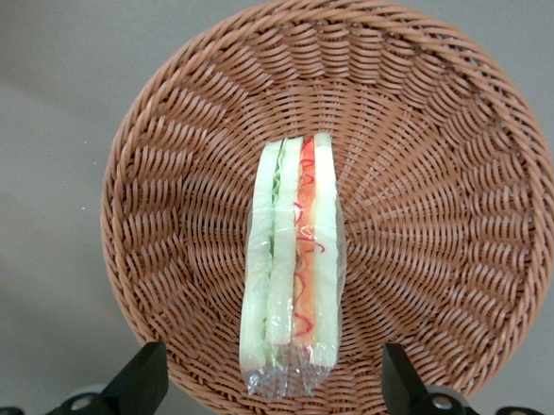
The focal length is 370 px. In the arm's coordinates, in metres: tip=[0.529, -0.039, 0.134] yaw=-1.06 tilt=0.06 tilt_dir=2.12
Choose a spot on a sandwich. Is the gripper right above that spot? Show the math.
Sandwich: pixel (290, 264)
Spot straight below the gripper: (279, 339)
Offset right in the image ~ 0.003 m
Offset up in the image ~ 0.029 m
Image right, in the arm's axes = (cos(yaw), sin(yaw)) = (cos(-1.06), sin(-1.06)) = (0.489, -0.872)
Image up, in the arm's axes = (-sin(yaw), cos(yaw)) = (0.872, 0.489)
Move = offset right * image right + offset up * image up = 0.003 * (0.489, -0.872) + 0.029 * (0.872, 0.489) = (0.027, 0.012) m
New position = tip + move = (0.529, -0.039) + (0.027, 0.012) = (0.556, -0.027) m
Distance to move = sqrt(0.027**2 + 0.012**2) = 0.030 m
Lined up (within 0.02 m)? 0.030 >= 0.02, so no
